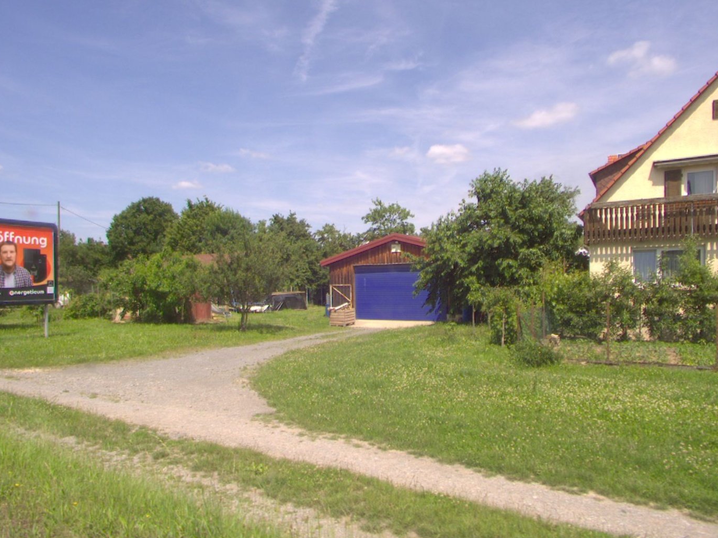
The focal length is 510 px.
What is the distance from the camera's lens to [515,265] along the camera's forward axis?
21.0 metres

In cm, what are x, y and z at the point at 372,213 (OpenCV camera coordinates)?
(167, -653, 6358)

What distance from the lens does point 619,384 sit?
29.7 feet

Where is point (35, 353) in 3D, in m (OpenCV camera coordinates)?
(-9.19, 2.32, 14.34)

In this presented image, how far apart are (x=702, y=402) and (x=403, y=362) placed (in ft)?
19.6

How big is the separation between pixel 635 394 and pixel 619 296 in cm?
1043

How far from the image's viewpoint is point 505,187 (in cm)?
2372

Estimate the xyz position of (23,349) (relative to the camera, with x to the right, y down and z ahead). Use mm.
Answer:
(-9993, 2305, 15014)

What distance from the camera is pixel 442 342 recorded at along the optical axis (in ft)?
51.6

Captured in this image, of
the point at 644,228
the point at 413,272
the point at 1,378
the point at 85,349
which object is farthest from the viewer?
the point at 413,272

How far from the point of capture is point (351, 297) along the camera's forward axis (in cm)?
3182

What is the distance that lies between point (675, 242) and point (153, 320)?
22.1 metres

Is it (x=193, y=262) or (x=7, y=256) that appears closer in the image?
(x=7, y=256)

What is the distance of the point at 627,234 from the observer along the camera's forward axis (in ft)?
57.2

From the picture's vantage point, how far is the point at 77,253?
2132 inches

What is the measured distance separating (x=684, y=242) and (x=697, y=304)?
220 cm

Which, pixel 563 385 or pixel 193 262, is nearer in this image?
pixel 563 385

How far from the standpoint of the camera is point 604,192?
1962 centimetres

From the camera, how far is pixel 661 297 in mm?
15354

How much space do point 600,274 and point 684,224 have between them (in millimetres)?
2868

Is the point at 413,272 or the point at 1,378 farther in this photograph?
the point at 413,272

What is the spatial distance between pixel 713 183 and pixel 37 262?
24.1m

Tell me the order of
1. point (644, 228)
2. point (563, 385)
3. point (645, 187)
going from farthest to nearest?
point (645, 187) > point (644, 228) > point (563, 385)
